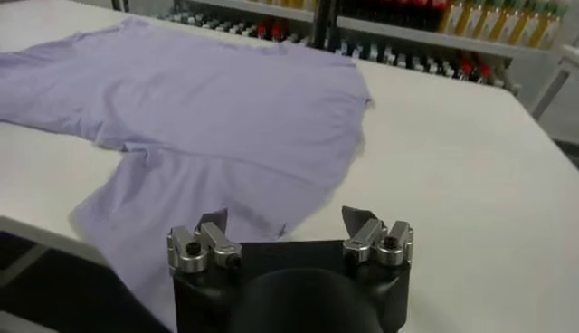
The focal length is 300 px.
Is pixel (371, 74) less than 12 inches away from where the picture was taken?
no

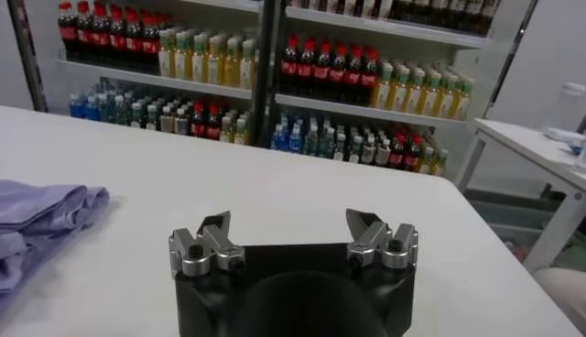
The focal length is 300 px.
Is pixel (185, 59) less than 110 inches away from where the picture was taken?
yes

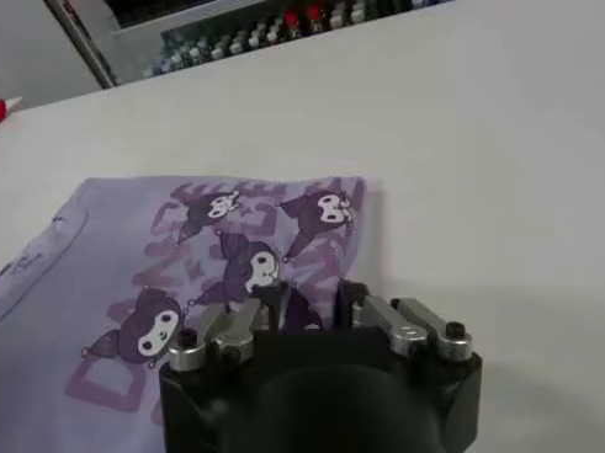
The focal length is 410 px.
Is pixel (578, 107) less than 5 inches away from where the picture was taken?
no

